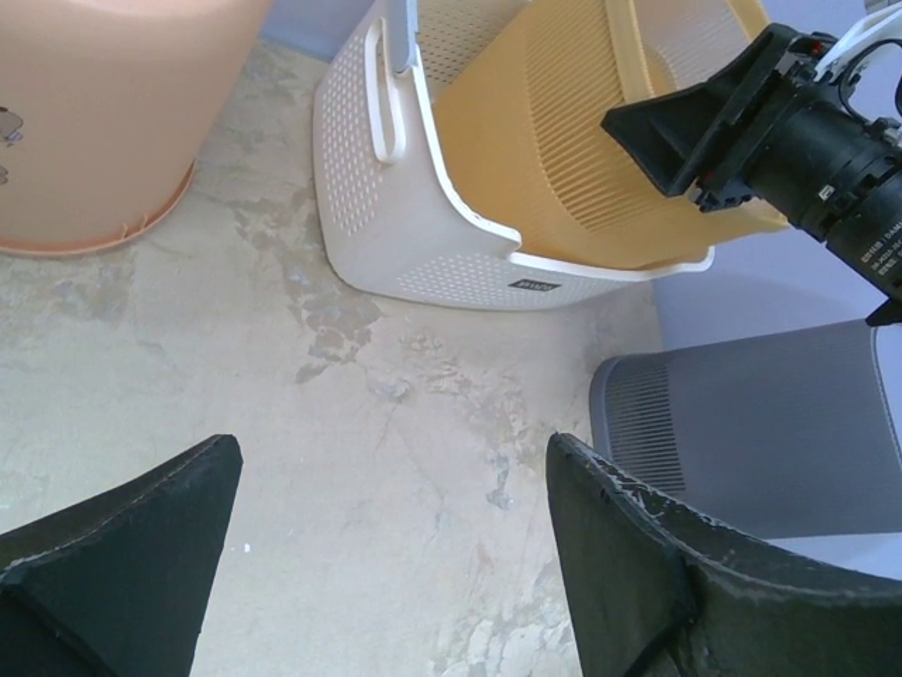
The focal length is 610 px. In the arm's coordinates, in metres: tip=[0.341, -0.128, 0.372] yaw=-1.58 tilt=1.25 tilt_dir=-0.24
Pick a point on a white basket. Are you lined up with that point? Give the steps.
White basket: at (415, 250)
Where the gripper would land if lowered vertically: (113, 515)
Gap right in the image ≈ 0.169 m
Gap up in the image ≈ 0.209 m
Image right, in the arm's axes = (cos(yaw), sin(yaw)) = (cos(-1.58), sin(-1.58)) = (-0.009, -1.000)
Image up, in the arm's axes = (-sin(yaw), cos(yaw)) = (1.000, -0.009)
Move = gap right × image right + gap up × image up = 0.169 × (-0.009, -1.000) + 0.209 × (1.000, -0.009) = (0.207, -0.171) m
New position = tip + move = (0.341, -0.128) + (0.207, -0.171) = (0.548, -0.299) m
Length of the move = √(0.207² + (-0.171)²) = 0.268 m
Lined up (within 0.02 m)? 0.268 ≥ 0.02, so no
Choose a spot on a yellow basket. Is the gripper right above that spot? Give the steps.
Yellow basket: at (589, 55)
Where the gripper would land if lowered vertically: (113, 515)
Gap right in the image ≈ 0.193 m
Gap up in the image ≈ 0.291 m
Image right, in the arm's axes = (cos(yaw), sin(yaw)) = (cos(-1.58), sin(-1.58)) = (-0.009, -1.000)
Image up, in the arm's axes = (-sin(yaw), cos(yaw)) = (1.000, -0.009)
Move = gap right × image right + gap up × image up = 0.193 × (-0.009, -1.000) + 0.291 × (1.000, -0.009) = (0.289, -0.196) m
New position = tip + move = (0.341, -0.128) + (0.289, -0.196) = (0.630, -0.324) m
Length of the move = √(0.289² + (-0.196)²) = 0.349 m
Lined up (within 0.02 m)? 0.349 ≥ 0.02, so no
